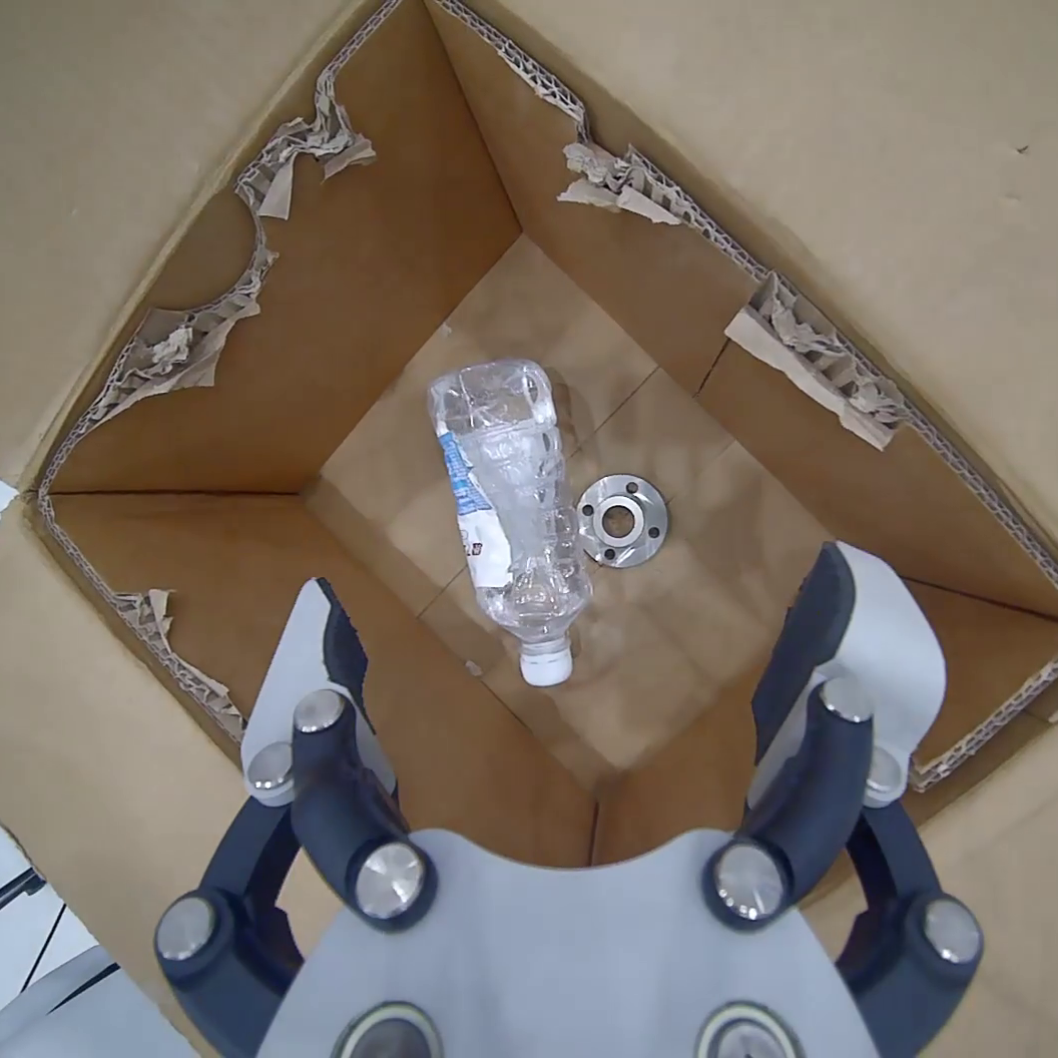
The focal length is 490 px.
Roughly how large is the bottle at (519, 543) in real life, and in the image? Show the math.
Actual size ≈ 18.1 cm
Endpoints: (483, 363), (548, 685)
Size in the image = √((548 − 483)² + (685 − 363)²) = 328 px
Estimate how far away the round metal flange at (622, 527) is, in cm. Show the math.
Actual size ≈ 5.6 cm
Endpoints: (622, 474), (622, 567)
Size in the image = 567 − 474 = 93 px
Distance from the camera = focal length × actual size ÷ size in the image = 490 × 5.6 ÷ 93 = 29.5 cm
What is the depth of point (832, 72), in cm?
11.0
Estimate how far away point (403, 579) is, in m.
0.315
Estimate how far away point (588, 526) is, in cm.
29.7
